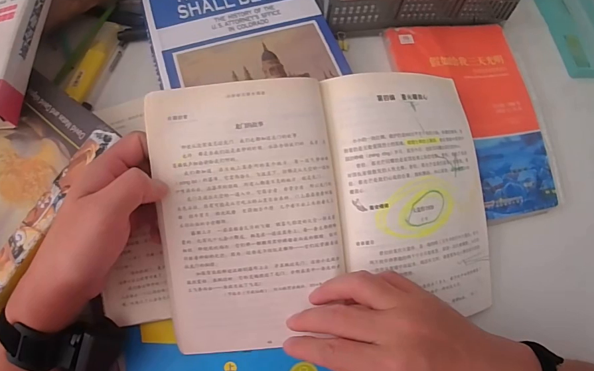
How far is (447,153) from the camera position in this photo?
0.329 metres

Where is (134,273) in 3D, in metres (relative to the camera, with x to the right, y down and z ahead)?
(-0.131, 0.073, 0.308)

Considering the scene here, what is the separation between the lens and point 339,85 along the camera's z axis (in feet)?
1.036

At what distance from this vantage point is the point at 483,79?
15.41 inches

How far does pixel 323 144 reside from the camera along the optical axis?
0.308 m

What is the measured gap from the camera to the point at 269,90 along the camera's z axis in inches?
11.49

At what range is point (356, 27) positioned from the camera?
39.1 centimetres

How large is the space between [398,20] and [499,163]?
178 millimetres

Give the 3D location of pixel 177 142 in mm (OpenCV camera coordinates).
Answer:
(-85, -31, 283)

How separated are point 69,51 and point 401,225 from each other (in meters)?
0.387

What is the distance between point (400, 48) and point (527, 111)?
0.154 meters

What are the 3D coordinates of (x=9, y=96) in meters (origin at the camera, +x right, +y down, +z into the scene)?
(-0.235, -0.073, 0.269)

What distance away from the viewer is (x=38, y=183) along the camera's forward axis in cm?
27.9

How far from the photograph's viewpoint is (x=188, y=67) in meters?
0.340

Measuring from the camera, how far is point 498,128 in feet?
1.224

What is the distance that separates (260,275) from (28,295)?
0.170m

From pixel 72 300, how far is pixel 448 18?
445 millimetres

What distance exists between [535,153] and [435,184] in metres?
0.148
